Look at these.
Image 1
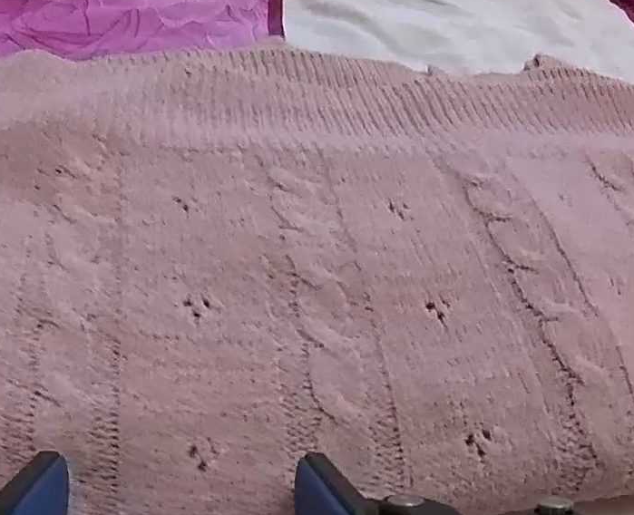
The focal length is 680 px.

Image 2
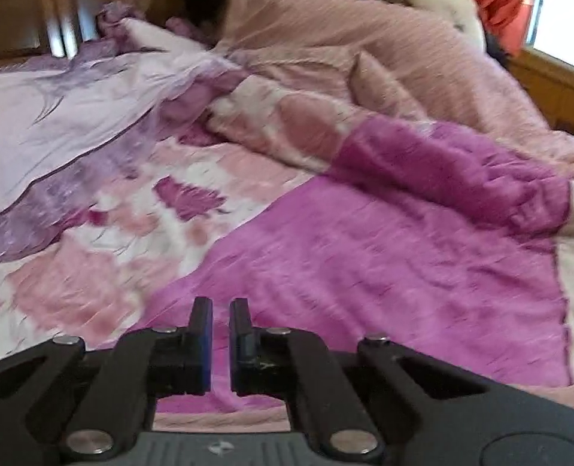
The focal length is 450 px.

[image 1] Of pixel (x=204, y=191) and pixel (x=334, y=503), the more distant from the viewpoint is pixel (x=204, y=191).
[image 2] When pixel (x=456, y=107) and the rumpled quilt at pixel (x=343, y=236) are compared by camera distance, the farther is pixel (x=456, y=107).
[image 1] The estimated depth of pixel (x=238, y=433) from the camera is 7.2in.
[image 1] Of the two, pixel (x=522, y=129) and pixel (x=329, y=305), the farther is pixel (x=522, y=129).
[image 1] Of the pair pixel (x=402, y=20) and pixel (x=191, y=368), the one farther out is pixel (x=402, y=20).
